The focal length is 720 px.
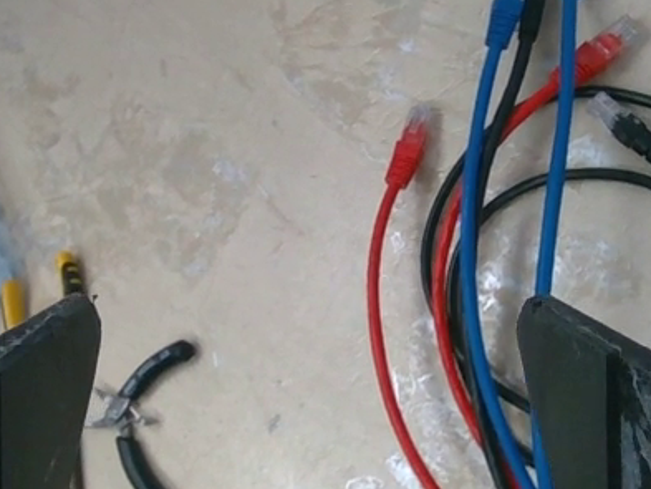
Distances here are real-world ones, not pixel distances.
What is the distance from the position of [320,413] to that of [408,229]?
105mm

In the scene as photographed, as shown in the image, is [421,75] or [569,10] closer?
[569,10]

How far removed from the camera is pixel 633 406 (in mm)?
98

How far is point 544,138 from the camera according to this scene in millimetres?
329

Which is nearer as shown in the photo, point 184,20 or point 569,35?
point 569,35

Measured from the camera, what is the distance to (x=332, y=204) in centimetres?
38.6

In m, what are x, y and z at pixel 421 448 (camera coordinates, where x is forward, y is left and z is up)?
(0.340, -0.045, -0.096)

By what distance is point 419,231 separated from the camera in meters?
0.357

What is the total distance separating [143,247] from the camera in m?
0.456

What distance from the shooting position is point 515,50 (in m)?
0.341

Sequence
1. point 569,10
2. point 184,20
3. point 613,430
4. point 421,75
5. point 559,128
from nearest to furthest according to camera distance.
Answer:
point 613,430
point 559,128
point 569,10
point 421,75
point 184,20

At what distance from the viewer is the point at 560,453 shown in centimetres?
12.6

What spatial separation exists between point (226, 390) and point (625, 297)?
21.7 cm

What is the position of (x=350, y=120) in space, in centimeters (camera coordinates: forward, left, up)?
(38.7, -1.3, 6.7)

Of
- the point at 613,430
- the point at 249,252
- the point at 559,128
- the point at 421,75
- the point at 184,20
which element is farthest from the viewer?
the point at 184,20

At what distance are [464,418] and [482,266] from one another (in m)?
0.070

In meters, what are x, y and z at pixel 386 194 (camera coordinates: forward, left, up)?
(0.347, -0.029, 0.024)

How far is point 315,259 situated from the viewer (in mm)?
386

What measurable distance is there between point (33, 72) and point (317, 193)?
286 mm

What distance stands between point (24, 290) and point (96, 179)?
10.0 centimetres

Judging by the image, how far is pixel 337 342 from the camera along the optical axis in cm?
37.2

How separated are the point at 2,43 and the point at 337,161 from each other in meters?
0.346
